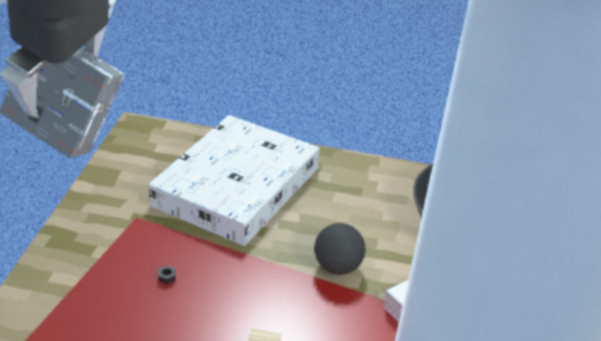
Tell me how much more distant pixel <377, 212> is than pixel <281, 340>. I need it in centimeters. Answer in JSON. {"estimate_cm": 19.1}
Which sits further from the lens, the ball at pixel <340, 249> or the box at pixel <69, 102>? Answer in JSON. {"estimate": "ball"}
What depth would a depth sensor at the camera report for pixel <264, 141> (centimeters)? Answer in JSON. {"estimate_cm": 124.9}
Compute the depth of pixel <85, 12> in camera coordinates. I need it in centimeters. Answer in JSON. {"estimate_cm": 65.4}
Tell me if pixel <234, 89> is beyond 600 centimetres from the camera. Answer in JSON. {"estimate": false}
Tell which is farther away: pixel <412, 326> or pixel <384, 291>. Answer in JSON. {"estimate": "pixel <384, 291>"}
